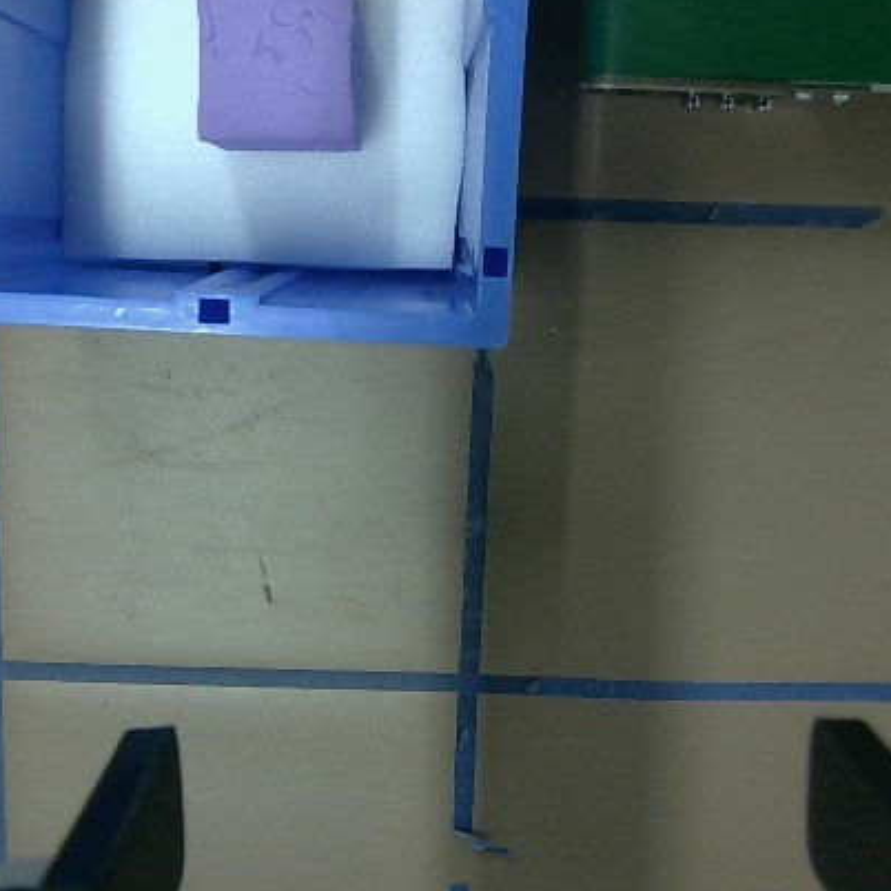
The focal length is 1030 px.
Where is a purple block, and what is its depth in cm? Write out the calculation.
Location: (275, 36)
Edges: (200, 64), (355, 64)
Apparent size = 355 - 200 = 155 px
True size ≈ 5.3 cm
Distance = focal length × true size / apparent size = 1030 × 5.3 / 155 = 35.2 cm
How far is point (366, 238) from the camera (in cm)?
37.5
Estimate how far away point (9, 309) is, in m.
0.309
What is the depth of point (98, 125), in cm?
37.1
